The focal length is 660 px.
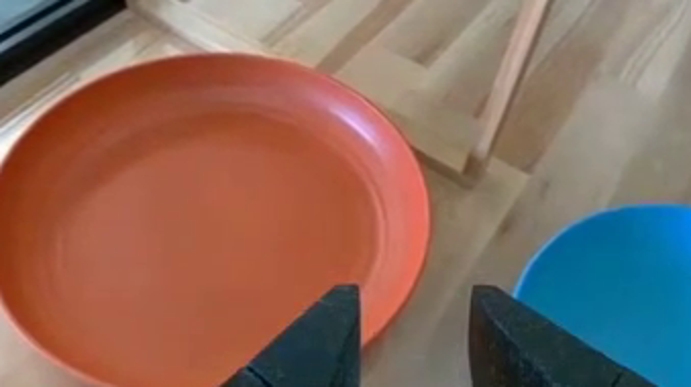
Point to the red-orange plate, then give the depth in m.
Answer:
(198, 216), 0.328 m

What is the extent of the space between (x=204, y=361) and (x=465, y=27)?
29.3 centimetres

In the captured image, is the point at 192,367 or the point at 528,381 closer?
the point at 528,381

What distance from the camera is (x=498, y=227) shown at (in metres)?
0.35

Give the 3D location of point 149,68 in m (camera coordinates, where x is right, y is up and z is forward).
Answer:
(-0.102, 0.066, 0.350)

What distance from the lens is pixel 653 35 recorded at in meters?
0.47

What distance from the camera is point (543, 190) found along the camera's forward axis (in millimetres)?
365

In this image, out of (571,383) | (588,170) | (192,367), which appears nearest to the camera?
(571,383)

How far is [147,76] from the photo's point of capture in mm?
350

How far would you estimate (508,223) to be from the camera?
34.8 cm

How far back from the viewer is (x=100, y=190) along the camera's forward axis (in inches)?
12.87

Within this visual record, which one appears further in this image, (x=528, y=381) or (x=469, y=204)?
(x=469, y=204)

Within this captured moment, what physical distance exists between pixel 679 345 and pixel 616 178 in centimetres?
10.8

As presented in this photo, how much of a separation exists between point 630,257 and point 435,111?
14.2 cm

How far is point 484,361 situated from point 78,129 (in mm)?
288

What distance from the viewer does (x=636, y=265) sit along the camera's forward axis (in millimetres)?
323

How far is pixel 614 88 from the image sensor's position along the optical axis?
0.43m

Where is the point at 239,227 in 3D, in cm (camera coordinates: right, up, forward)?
(-5.2, -1.7, 32.7)
